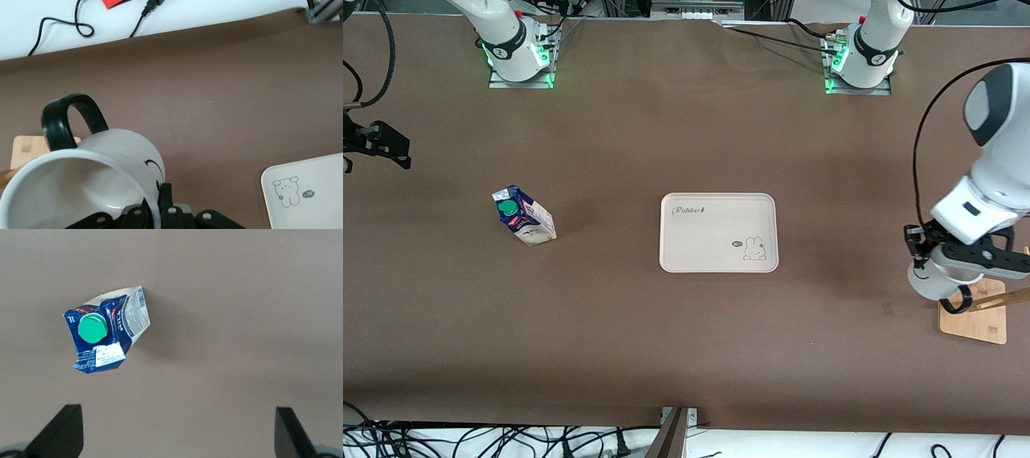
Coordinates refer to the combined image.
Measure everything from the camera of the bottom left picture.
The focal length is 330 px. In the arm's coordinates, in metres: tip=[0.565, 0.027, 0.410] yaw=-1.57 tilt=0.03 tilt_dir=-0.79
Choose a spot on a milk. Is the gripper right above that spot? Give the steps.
Milk: at (106, 329)
Where the gripper would land: (189, 308)
Error right in the image ~ -0.095 m
Error up in the image ~ 0.002 m
Image right, in the arm's axes = (cos(yaw), sin(yaw)) = (cos(-1.57), sin(-1.57)) = (0.001, -1.000)
Image up, in the arm's axes = (-sin(yaw), cos(yaw)) = (1.000, 0.001)
Move = error right * image right + error up * image up = -0.095 * (0.001, -1.000) + 0.002 * (1.000, 0.001) = (0.002, 0.095) m
New position = tip + move = (0.565, 0.027) + (0.002, 0.095) = (0.567, 0.122) m
Distance to move = sqrt(0.002**2 + 0.095**2) = 0.095 m
Lined up (within 0.02 m)? 0.095 >= 0.02, so no
